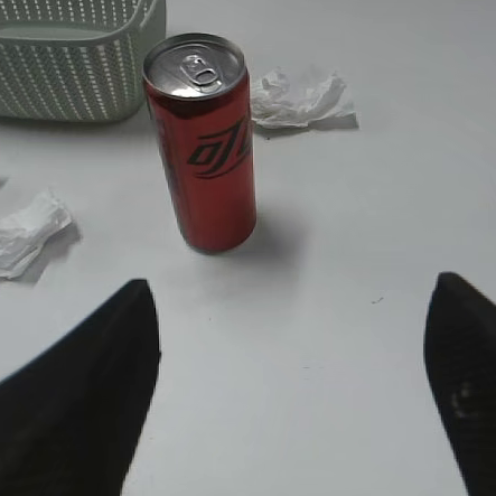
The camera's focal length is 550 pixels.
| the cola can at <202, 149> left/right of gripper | Left. |
